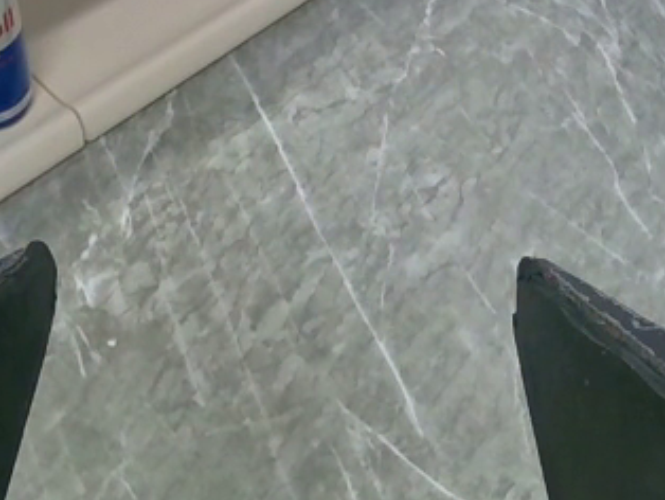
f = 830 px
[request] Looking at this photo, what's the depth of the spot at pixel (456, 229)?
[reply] 53.6 centimetres.
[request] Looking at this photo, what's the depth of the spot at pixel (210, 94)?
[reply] 55.1 centimetres.
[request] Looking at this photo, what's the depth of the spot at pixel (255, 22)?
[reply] 57.4 centimetres.
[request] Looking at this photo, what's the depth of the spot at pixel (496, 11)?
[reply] 65.7 centimetres.
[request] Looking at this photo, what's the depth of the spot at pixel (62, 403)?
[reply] 42.8 centimetres.
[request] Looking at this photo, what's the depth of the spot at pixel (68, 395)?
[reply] 43.1 centimetres.
